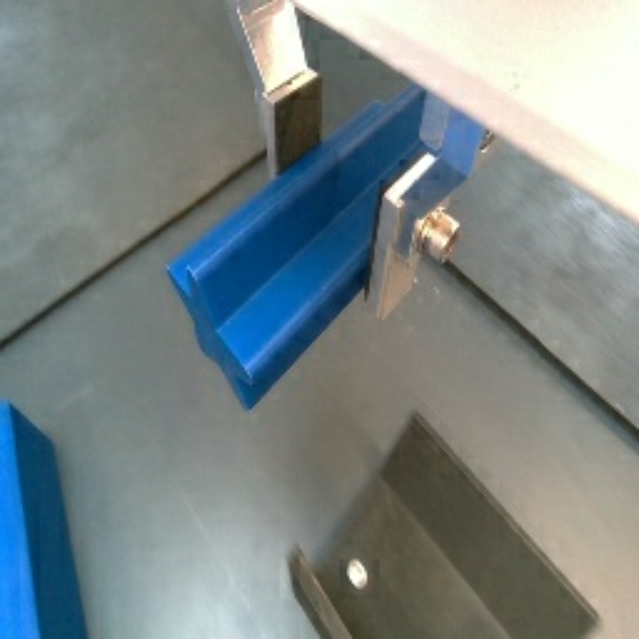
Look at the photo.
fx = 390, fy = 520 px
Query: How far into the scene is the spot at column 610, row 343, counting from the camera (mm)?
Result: 277
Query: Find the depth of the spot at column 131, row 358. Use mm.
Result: 301
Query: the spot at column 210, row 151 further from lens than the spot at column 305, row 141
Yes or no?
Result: Yes.
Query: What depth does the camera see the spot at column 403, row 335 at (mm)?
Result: 312
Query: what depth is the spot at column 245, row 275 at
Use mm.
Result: 119
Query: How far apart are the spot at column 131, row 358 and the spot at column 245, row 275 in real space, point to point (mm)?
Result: 220
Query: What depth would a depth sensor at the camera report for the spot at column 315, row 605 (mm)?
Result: 174
